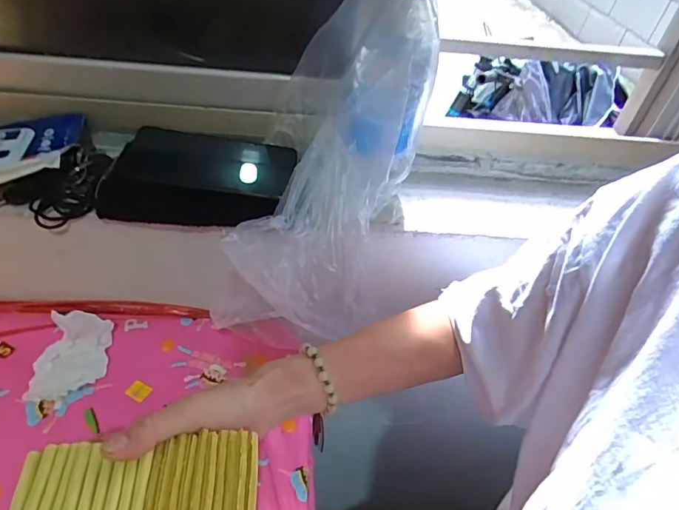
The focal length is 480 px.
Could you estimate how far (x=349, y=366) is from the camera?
1.281 feet

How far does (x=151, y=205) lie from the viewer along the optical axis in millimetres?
445

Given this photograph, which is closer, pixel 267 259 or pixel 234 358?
pixel 267 259

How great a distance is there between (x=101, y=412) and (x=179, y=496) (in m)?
0.21

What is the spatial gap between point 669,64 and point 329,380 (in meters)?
0.59

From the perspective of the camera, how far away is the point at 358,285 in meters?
0.51

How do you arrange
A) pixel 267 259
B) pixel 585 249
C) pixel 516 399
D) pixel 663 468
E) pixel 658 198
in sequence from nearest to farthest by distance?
pixel 663 468, pixel 658 198, pixel 585 249, pixel 516 399, pixel 267 259

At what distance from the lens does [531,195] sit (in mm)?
558

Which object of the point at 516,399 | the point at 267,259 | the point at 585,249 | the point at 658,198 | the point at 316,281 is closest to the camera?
the point at 658,198

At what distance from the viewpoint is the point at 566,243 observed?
12.83 inches

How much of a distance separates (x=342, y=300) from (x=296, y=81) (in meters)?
0.23

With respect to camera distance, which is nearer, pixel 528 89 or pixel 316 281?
pixel 316 281

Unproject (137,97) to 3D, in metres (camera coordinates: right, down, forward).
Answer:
(-0.207, -0.162, 0.479)

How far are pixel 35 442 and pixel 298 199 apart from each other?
323 millimetres

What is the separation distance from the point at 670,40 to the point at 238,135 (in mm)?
551

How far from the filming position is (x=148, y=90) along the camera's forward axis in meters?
0.48

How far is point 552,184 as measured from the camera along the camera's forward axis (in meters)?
0.57

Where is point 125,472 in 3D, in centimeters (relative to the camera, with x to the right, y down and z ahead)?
(-12.9, 13.1, 28.7)

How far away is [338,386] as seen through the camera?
38.6 centimetres

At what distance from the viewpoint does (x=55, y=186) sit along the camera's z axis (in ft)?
1.50

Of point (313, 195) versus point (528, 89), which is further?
point (528, 89)

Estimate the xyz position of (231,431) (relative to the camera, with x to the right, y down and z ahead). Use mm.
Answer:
(-71, 116, 316)

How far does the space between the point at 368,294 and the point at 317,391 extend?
164 mm
